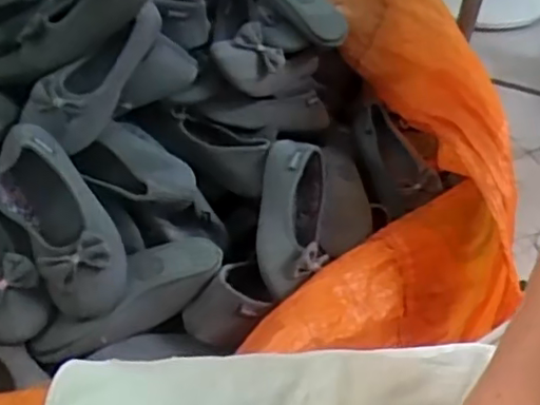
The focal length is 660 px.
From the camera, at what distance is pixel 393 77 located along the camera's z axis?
1051 millimetres

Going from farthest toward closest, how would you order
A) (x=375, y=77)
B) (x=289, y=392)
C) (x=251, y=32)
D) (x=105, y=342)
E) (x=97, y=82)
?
1. (x=375, y=77)
2. (x=251, y=32)
3. (x=97, y=82)
4. (x=105, y=342)
5. (x=289, y=392)

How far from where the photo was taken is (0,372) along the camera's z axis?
767mm

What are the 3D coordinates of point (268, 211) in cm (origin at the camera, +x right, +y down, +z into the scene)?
(-0.2, 1.2, 86.6)

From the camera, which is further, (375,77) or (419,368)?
(375,77)

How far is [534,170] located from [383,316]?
614 millimetres

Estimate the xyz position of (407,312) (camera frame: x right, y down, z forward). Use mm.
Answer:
(179, 143, 852)

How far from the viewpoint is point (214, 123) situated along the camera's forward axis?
1.00 m

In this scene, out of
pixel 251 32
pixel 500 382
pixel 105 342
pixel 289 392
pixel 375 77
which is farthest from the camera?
pixel 375 77

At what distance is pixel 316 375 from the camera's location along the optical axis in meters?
0.42

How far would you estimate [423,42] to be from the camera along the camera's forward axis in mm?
1000

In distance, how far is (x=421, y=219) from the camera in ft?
3.03

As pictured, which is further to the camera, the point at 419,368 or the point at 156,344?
the point at 156,344

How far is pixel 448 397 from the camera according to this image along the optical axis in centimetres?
41.4

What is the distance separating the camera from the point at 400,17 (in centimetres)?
107.5

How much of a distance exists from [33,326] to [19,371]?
0.175 feet

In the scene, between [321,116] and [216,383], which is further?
[321,116]

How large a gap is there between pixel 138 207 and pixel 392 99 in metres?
0.45

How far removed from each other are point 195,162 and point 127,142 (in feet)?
0.35

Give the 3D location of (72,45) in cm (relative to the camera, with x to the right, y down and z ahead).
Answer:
(-26.9, -21.3, 90.6)

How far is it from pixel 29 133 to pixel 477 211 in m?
0.62

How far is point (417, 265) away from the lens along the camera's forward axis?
34.24 inches

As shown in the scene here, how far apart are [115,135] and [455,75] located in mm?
464
